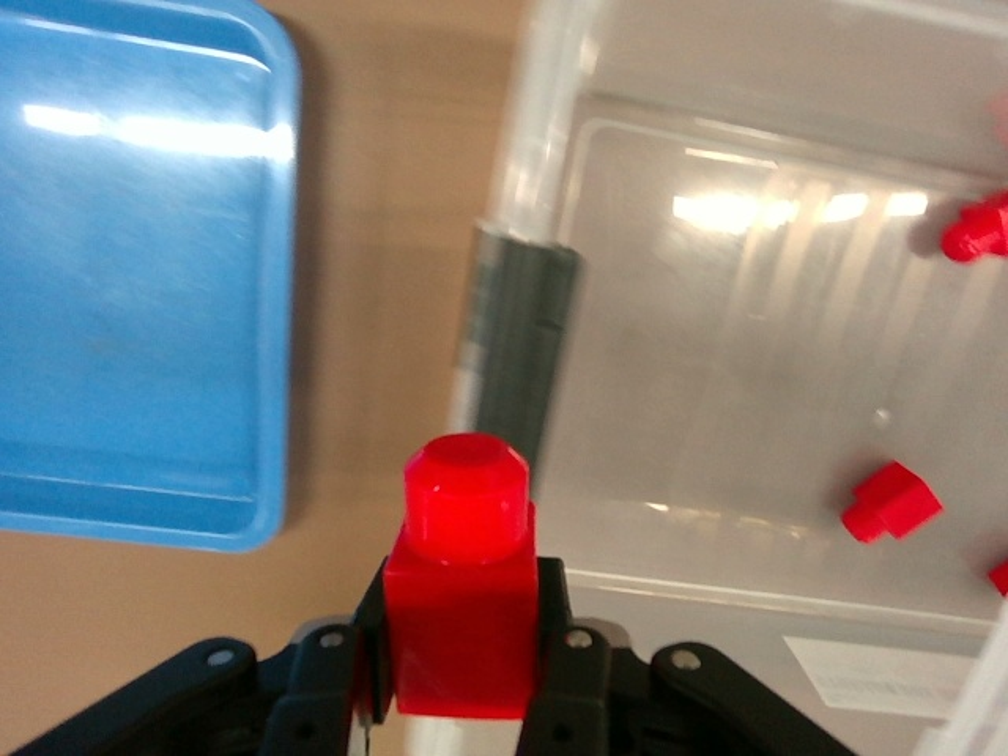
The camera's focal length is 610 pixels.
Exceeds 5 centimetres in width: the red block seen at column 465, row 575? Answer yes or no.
No.
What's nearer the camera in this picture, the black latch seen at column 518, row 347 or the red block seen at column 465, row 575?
The red block.
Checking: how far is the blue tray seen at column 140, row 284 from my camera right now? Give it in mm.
Approximately 378 millimetres.
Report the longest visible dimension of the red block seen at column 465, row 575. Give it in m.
Approximately 0.060 metres.
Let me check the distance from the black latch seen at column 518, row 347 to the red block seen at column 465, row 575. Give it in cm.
Approximately 11.7 centimetres.
